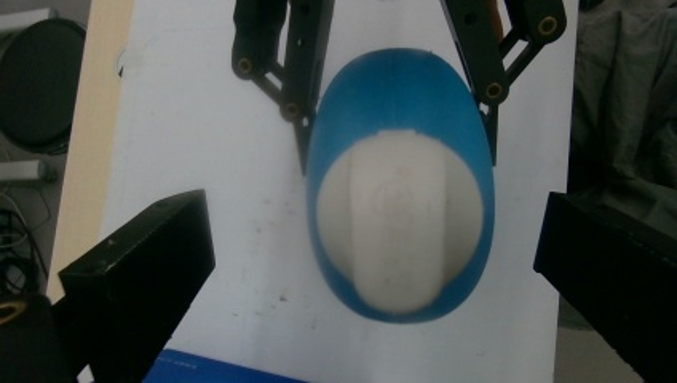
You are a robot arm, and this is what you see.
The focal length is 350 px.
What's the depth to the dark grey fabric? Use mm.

404 millimeters

